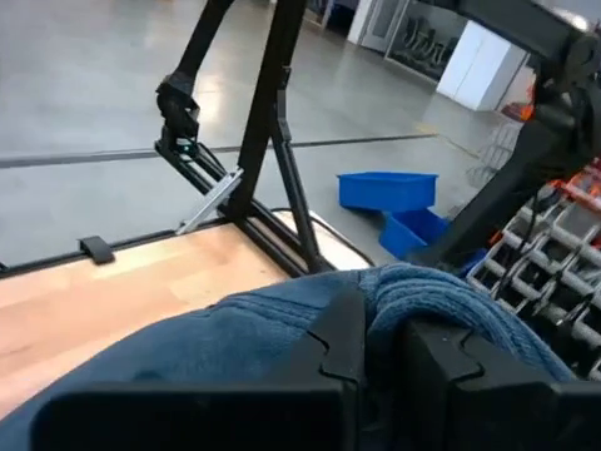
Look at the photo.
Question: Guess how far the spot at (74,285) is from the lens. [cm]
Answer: 55.2 cm

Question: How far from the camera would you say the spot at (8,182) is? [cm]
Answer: 189.3 cm

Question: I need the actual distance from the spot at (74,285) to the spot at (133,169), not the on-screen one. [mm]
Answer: 1860 mm

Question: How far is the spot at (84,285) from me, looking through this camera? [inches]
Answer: 21.9 in

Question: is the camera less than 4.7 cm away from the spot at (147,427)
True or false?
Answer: true

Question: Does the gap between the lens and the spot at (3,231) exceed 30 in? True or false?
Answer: true

